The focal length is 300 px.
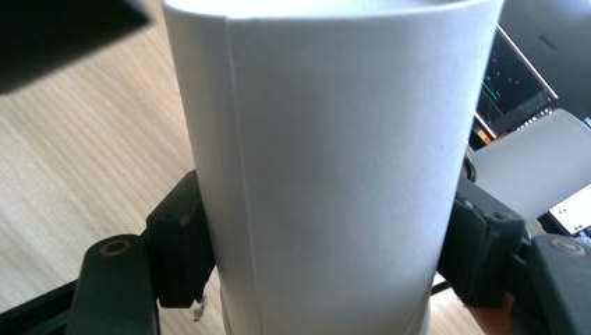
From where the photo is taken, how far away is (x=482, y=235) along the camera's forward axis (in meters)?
0.07

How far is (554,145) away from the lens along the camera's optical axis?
207 millimetres

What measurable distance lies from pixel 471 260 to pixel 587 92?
2.08 m

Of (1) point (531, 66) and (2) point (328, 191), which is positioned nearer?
(2) point (328, 191)

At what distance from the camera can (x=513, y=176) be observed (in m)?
0.21

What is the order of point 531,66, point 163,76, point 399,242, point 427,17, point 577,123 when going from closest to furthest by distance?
point 427,17, point 399,242, point 577,123, point 163,76, point 531,66

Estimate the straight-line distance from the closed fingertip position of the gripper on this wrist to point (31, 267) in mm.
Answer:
119

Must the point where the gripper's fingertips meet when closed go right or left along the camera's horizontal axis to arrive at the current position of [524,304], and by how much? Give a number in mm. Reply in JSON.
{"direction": "right", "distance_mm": 40}

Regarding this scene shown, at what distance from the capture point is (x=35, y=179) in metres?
0.14

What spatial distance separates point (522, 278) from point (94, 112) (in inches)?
8.63

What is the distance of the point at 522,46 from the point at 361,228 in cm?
203.0

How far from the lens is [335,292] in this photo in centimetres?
6.3

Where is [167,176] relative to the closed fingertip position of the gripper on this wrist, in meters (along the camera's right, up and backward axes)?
(-0.091, 0.003, -0.084)

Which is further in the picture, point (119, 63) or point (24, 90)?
point (119, 63)

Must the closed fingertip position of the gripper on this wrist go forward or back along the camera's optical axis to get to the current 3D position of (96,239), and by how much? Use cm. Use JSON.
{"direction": "forward", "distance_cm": 3.0}

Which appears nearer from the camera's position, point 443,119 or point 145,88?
point 443,119

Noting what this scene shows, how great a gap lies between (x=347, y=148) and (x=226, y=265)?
43 millimetres

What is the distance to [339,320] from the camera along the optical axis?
6.7cm

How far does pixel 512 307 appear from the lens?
0.07m

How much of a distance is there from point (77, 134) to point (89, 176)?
0.03 meters

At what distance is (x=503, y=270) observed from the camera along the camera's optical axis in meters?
0.07

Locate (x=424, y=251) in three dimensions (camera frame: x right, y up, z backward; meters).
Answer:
(0.029, -0.018, -0.066)

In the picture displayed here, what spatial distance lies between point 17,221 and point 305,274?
0.14 m

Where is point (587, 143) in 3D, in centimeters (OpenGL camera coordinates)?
(19.4, 1.7, -19.9)

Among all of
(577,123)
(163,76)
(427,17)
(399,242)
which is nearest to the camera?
(427,17)

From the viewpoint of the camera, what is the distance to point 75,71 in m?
0.20

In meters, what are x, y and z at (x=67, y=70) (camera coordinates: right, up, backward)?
(-0.145, 0.063, -0.192)
